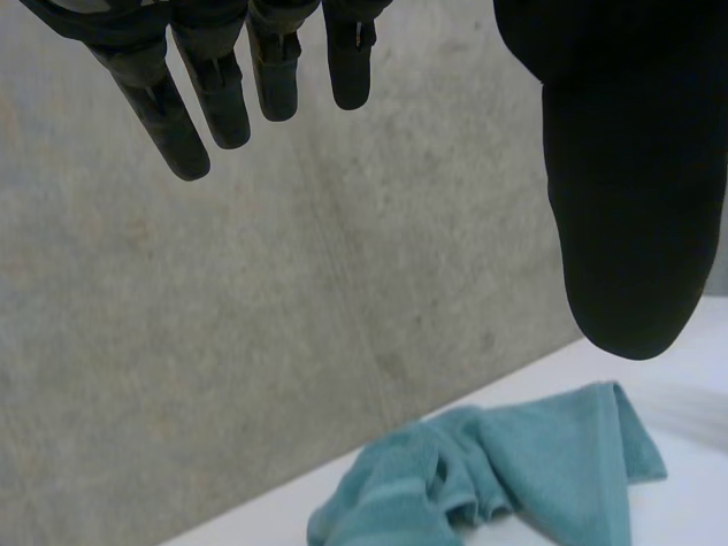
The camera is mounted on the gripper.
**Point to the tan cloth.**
Not in this picture

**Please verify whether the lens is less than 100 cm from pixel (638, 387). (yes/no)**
Yes

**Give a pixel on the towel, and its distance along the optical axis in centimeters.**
(503, 486), 43.9 cm

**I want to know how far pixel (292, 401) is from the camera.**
66.7 cm

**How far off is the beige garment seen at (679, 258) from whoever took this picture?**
Not in this picture

